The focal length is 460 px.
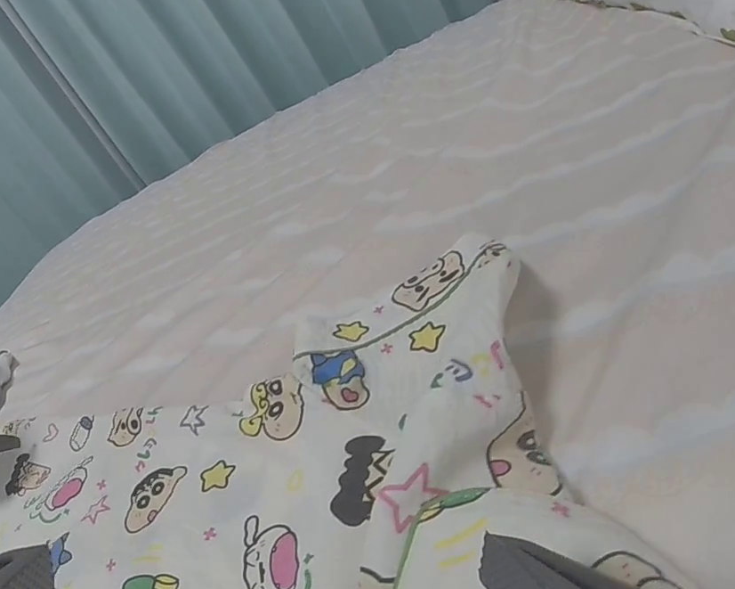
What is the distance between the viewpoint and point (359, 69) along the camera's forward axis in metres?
1.34

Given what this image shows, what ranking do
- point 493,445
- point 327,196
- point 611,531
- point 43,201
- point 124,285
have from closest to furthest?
point 611,531 < point 493,445 < point 327,196 < point 124,285 < point 43,201

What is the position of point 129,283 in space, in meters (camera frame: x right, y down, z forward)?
(-0.350, -0.019, 0.623)

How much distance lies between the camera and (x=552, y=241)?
0.28 metres

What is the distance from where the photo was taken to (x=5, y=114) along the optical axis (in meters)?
1.33

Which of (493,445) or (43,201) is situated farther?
(43,201)

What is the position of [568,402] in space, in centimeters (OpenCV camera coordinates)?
(8.8, 4.5, 19.6)

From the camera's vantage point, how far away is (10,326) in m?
0.83

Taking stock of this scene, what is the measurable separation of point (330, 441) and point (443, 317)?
0.10 meters

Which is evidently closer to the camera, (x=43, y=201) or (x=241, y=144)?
(x=241, y=144)

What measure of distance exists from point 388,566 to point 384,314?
0.591 feet

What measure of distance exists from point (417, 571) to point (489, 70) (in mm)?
599

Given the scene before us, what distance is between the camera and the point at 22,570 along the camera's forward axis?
0.06 meters

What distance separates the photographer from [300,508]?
0.21 m

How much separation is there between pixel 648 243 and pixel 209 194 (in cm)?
72.3

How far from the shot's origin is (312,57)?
1.32 meters

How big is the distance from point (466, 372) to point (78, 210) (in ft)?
6.16

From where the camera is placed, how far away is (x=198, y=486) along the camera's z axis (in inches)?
9.56

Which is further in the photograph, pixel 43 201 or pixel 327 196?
pixel 43 201

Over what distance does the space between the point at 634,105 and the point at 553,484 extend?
1.128 feet

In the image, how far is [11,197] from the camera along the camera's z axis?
154.2 cm

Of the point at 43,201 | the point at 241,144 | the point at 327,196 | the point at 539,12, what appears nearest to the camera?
the point at 327,196

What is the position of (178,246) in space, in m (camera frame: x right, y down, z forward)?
(-0.276, -0.074, 0.641)
